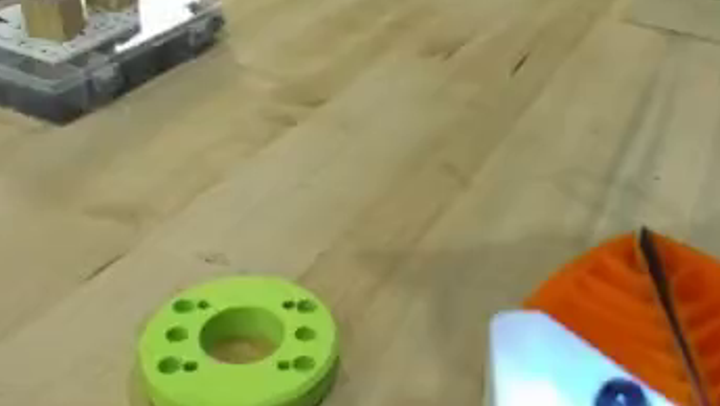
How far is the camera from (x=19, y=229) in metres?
0.461

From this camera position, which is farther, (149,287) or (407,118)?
(407,118)

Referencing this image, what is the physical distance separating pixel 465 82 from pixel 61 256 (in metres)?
0.356

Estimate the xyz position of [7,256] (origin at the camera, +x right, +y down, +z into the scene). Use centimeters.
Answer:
(-18.8, 2.9, 44.0)

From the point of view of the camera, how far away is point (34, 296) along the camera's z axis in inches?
16.34

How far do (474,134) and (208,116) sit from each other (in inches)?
7.78

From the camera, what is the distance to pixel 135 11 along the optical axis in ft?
2.109

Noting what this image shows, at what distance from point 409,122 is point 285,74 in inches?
4.80

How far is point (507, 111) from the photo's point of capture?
61.0 cm

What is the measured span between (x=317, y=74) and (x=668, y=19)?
42.3 centimetres

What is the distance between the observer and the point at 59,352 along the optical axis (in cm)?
38.4

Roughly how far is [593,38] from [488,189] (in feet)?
1.061

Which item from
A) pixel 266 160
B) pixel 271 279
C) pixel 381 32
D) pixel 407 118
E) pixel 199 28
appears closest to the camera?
pixel 271 279

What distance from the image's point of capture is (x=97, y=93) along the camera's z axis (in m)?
0.575

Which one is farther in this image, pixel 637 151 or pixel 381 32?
pixel 381 32

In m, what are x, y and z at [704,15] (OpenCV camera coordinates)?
(0.390, -0.213, 0.827)

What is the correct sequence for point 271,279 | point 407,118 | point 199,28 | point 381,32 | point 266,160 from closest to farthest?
point 271,279
point 266,160
point 407,118
point 199,28
point 381,32

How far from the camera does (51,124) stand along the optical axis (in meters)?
0.557

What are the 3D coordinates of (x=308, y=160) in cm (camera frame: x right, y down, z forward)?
(-3.4, -2.9, 53.5)

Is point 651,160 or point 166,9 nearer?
point 651,160

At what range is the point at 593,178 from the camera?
534 millimetres

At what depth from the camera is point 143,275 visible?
0.431m

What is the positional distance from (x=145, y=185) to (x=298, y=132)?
0.118 m
